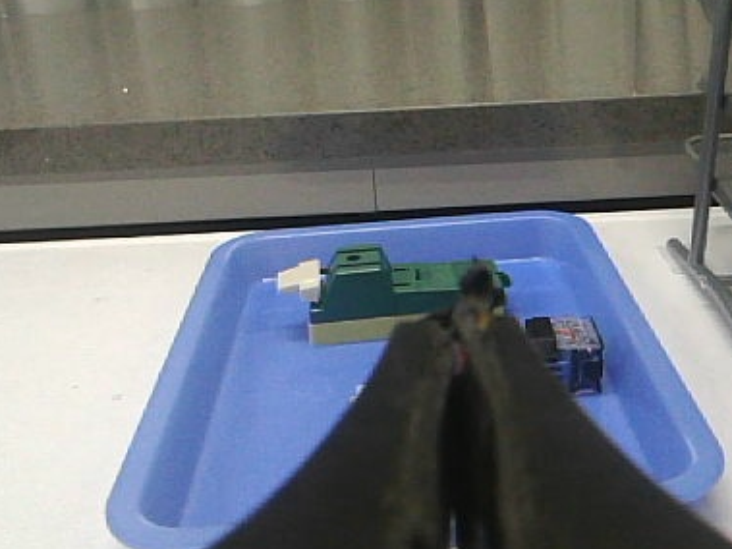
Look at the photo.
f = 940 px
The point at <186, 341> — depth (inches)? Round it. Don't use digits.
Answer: Twenty-two inches
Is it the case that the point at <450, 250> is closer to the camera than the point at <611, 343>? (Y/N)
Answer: N
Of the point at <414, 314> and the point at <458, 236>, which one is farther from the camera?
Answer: The point at <458, 236>
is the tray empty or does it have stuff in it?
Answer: the tray has a few items in it but is mostly empty.
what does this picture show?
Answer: a dark gripper reaches over a blue tray on a white surface, with a green and cream device and a small dark block-shaped part inside it.
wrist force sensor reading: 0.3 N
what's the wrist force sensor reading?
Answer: 0.3 N
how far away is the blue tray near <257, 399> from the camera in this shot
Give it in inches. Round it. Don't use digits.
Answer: Twenty-one inches
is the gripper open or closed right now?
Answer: looks closed
